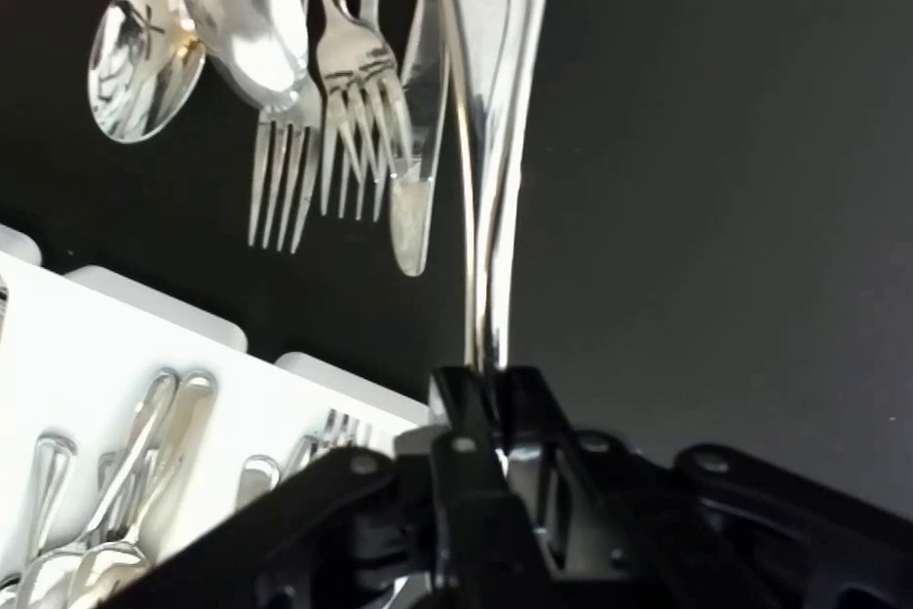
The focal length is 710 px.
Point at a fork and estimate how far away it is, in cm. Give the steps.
Location: (357, 64)
Endpoints: (326, 107), (406, 105)
Apparent span = sqrt((406 - 326)^2 + (107 - 105)^2) = 80 px
Actual span: about 3.0 cm
Depth = focal length * actual span / apparent span = 710 * 3.0 / 80 = 26.6 cm
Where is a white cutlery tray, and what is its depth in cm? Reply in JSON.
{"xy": [97, 329], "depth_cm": 31.8}
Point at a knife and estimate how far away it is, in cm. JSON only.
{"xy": [426, 66], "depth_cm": 25.9}
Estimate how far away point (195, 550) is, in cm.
9.9
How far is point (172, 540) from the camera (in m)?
0.373
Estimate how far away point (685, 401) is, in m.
0.321
